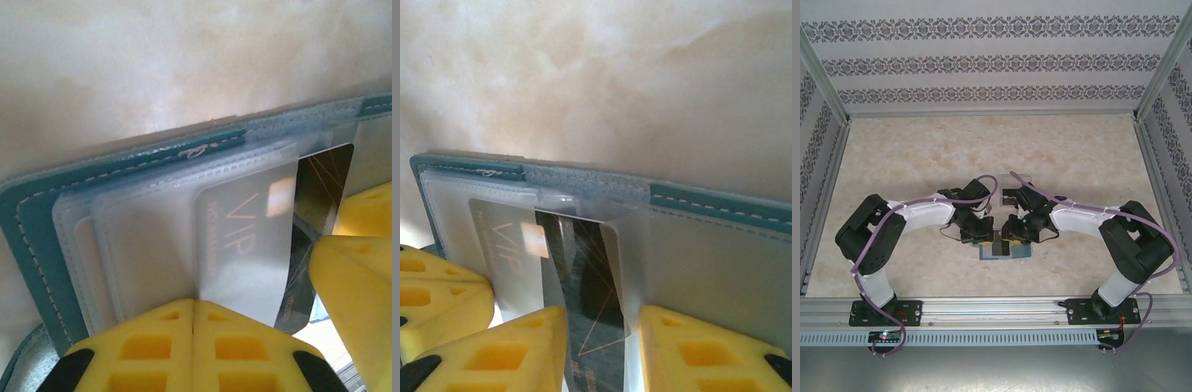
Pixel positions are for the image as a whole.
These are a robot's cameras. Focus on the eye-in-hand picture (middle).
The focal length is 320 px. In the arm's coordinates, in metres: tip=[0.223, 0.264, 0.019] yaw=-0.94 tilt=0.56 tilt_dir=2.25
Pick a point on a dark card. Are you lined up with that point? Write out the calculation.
Dark card: pixel (585, 269)
Going straight down, the gripper lands at: (603, 320)
Error right in the image ≈ -0.006 m
Error up in the image ≈ 0.016 m
Image right, in the arm's axes = (cos(yaw), sin(yaw)) = (cos(-0.94), sin(-0.94)) = (0.590, -0.808)
Image up, in the arm's axes = (-sin(yaw), cos(yaw)) = (0.808, 0.590)
Move = error right × image right + error up × image up = -0.006 × (0.590, -0.808) + 0.016 × (0.808, 0.590) = (0.009, 0.014) m
Target = tip + move = (0.223, 0.264) + (0.009, 0.014) = (0.232, 0.278) m
Distance to move = √(0.009² + 0.014²) = 0.017 m
Lined up (within 0.02 m)? 0.017 < 0.02, so yes
